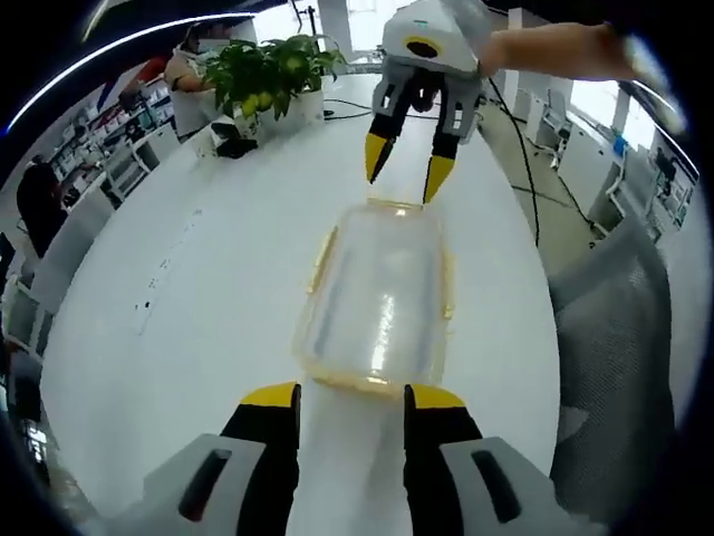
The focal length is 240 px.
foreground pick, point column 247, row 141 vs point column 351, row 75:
point column 247, row 141
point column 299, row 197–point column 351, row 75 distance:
154.2 centimetres
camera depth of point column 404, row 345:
22.6 centimetres
